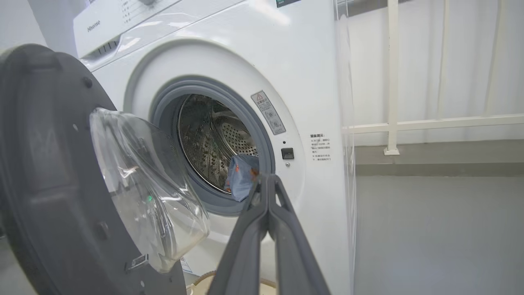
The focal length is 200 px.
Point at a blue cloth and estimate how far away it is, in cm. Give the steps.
Location: (242, 172)
Opposite edges: (236, 200), (247, 154)
Apparent size = √((247 - 236)² + (200 - 154)²) = 47 px
True size ≈ 12.4 cm
Distance = focal length · true size / apparent size = 200 · 12.4 / 47 = 52.8 cm
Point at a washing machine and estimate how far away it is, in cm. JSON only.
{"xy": [217, 68], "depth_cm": 34.8}
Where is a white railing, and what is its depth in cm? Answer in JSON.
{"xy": [484, 120], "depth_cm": 79.9}
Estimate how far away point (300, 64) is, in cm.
28.1
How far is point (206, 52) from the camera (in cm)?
34.3
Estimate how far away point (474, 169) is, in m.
0.80
